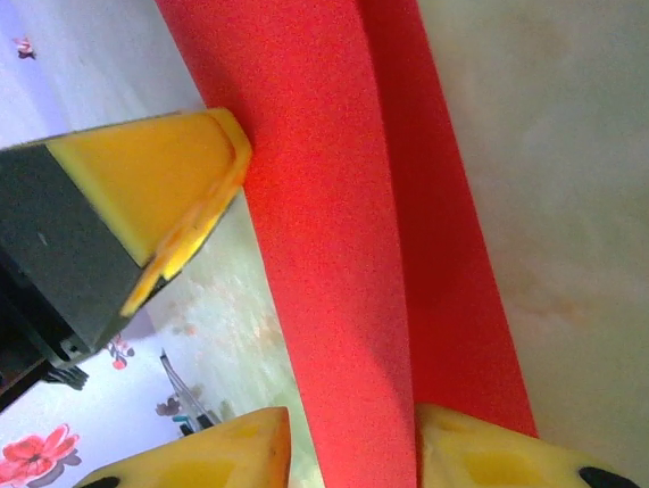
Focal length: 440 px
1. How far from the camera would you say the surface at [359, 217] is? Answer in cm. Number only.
10.2
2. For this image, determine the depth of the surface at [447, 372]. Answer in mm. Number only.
95
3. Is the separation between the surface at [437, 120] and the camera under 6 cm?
No.
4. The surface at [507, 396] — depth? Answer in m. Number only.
0.086
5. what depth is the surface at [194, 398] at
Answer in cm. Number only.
56.5
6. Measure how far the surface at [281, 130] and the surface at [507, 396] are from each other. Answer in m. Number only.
0.082
